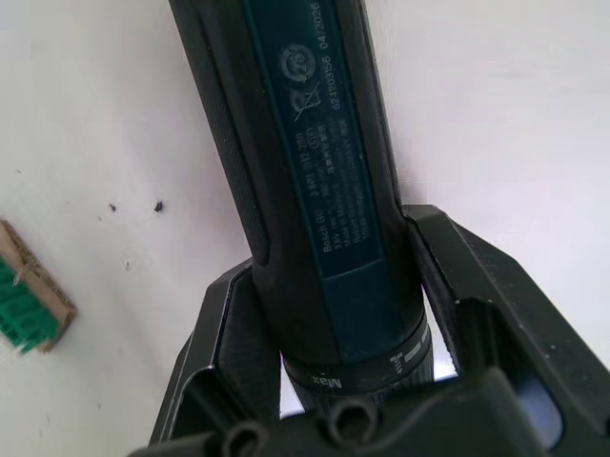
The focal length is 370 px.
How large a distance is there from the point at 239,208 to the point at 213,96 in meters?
0.021

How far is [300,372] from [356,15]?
0.235 feet

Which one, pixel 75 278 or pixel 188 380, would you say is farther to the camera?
pixel 75 278

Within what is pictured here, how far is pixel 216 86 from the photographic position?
0.063 meters

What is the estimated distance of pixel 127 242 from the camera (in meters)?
0.116

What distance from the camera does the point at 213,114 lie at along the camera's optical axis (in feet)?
0.216

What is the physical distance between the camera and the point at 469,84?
0.309 feet

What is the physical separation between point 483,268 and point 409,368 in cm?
3.2

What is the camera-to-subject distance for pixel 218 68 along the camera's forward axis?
61 millimetres

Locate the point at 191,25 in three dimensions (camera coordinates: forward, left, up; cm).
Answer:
(6.2, 1.9, 3.4)

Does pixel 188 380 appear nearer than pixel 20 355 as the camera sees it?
Yes

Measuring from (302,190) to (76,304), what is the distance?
10.3 cm

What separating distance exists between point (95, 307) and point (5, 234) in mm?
38

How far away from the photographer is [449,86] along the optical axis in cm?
9.4

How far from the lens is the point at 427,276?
7.1 cm

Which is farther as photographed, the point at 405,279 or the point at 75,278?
the point at 75,278

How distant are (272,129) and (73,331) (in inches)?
4.40

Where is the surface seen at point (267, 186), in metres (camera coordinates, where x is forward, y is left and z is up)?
(0.066, 0.007, 0.007)

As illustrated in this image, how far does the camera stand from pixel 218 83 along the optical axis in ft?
0.205

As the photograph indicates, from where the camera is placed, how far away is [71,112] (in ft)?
0.350

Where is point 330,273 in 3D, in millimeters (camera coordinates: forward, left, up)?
(71, -5, -9)
